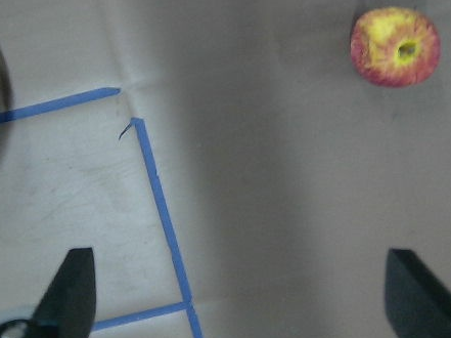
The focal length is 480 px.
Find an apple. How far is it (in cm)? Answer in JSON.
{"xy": [395, 46], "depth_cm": 39.3}
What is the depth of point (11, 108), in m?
0.453
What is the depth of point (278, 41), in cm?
44.9
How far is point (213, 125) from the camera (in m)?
0.464
